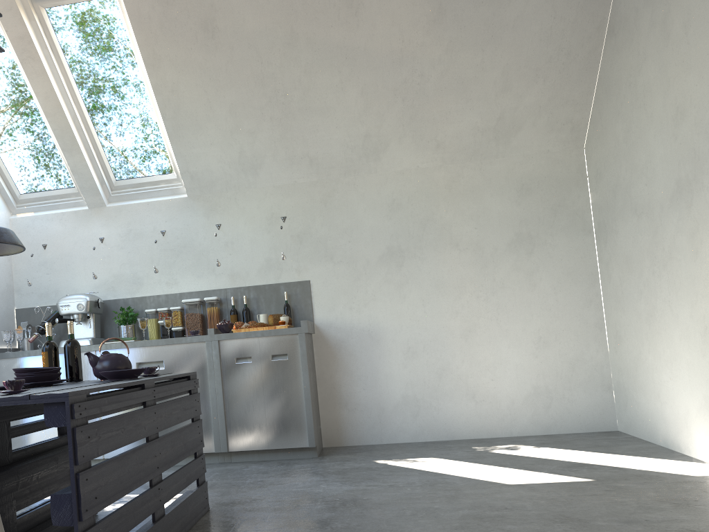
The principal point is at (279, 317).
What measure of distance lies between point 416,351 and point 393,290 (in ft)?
1.84

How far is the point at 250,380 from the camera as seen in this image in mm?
4882

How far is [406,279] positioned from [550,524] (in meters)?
2.84

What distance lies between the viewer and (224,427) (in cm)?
488

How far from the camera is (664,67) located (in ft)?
12.1

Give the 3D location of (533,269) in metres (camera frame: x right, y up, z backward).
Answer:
(2.14, 0.41, -5.11)

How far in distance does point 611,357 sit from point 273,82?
351cm

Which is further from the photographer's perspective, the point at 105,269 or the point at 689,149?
the point at 105,269

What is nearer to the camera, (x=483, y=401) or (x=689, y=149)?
(x=689, y=149)

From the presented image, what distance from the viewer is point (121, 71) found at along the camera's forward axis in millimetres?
4974

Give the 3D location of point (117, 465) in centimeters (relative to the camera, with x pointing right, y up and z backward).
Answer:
(-63, -57, -234)

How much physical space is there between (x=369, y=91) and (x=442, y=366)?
7.69 feet

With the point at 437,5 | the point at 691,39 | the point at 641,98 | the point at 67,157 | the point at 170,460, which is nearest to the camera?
the point at 170,460

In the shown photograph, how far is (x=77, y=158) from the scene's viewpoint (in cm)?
537

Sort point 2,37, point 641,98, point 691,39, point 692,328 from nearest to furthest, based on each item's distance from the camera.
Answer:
1. point 691,39
2. point 692,328
3. point 641,98
4. point 2,37

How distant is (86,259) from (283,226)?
1.90 m

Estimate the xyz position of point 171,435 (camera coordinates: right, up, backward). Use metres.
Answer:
(-0.54, -0.58, -2.98)

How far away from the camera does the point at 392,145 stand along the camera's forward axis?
5147 mm

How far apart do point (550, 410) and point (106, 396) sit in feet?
13.1

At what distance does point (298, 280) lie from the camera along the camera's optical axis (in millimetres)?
5409

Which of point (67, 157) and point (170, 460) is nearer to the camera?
point (170, 460)

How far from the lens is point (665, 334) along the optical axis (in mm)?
3995

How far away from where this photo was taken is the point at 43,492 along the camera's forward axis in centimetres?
319
